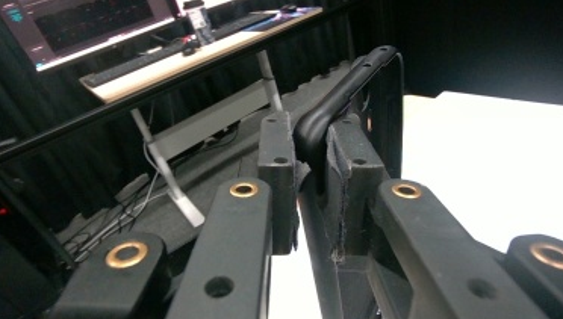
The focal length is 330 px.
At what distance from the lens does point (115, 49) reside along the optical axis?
1541mm

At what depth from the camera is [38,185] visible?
1744mm

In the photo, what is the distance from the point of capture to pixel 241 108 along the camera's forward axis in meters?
1.935

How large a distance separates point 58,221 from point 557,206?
2201 mm

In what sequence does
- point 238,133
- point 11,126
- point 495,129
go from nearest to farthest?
1. point 495,129
2. point 11,126
3. point 238,133

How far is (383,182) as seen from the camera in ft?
0.264

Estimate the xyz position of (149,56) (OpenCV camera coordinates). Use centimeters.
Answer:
(-58.1, -45.3, 143.6)

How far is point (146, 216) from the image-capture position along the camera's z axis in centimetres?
179.9

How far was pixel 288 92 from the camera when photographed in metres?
2.597

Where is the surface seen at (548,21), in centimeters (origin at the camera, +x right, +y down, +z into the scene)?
(83.9, -43.3, 100.9)

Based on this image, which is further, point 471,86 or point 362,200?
point 471,86

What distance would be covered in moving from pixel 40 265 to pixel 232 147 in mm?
1199

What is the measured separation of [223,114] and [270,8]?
903 millimetres

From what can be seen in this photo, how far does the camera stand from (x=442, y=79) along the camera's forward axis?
4.691 feet

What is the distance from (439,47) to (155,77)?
1.146 metres

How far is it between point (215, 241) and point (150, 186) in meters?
2.045

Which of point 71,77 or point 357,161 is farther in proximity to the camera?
point 71,77

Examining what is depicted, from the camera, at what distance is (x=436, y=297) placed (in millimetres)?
51

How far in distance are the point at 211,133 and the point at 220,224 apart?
1.858 m

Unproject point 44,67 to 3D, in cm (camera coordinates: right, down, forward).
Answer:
(-94.9, -37.1, 130.8)

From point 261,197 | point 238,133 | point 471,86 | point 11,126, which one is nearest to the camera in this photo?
point 261,197

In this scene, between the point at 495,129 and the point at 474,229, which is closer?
the point at 474,229

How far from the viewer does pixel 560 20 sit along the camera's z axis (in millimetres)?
981
